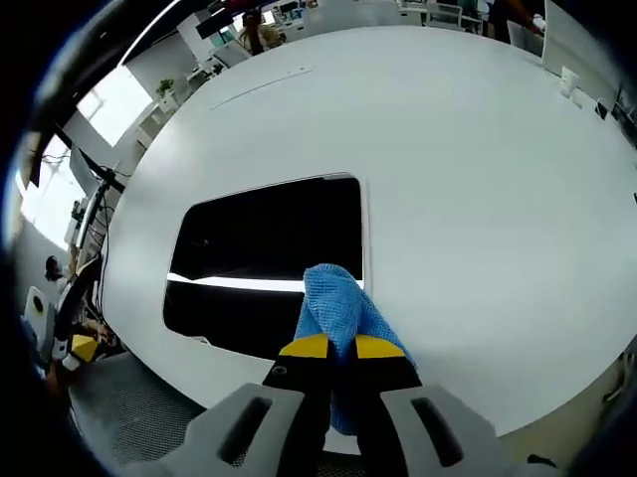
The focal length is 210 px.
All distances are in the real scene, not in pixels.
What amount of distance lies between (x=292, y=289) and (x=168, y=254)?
20.3cm

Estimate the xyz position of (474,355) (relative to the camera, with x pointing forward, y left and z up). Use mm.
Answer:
(105, -102, -80)

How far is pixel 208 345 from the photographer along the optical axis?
0.153 metres

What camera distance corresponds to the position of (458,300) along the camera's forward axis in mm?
125

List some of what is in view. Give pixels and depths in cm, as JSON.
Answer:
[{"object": "blue cloth", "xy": [335, 310], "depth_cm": 10.2}]

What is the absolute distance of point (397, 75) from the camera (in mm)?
268

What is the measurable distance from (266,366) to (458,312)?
0.493ft

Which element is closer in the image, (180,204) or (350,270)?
(350,270)

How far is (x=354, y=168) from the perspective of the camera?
0.193m

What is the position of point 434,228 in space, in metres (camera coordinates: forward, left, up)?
(0.150, -0.083, 0.011)

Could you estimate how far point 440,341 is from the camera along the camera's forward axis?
0.117m

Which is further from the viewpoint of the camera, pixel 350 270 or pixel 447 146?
pixel 447 146

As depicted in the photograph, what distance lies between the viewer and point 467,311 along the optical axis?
0.392ft

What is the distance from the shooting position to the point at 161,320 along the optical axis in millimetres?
184

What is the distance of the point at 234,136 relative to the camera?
0.294 m

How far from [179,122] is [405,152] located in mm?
773

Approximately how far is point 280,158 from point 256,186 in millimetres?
45

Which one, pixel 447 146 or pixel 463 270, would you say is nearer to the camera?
pixel 463 270
